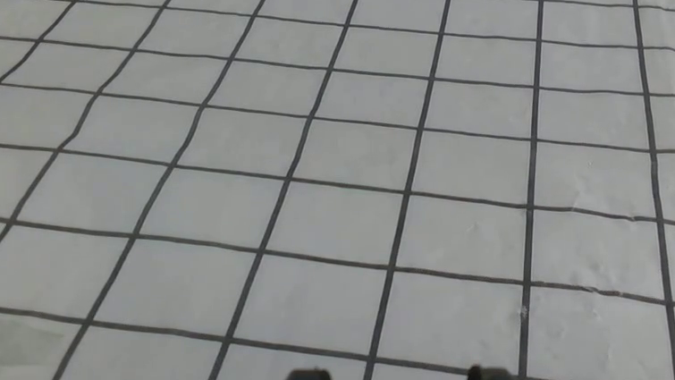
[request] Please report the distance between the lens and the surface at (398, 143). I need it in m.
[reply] 0.331 metres.
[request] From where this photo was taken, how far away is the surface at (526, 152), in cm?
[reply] 32.6 centimetres.
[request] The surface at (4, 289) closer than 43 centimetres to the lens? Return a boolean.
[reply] True
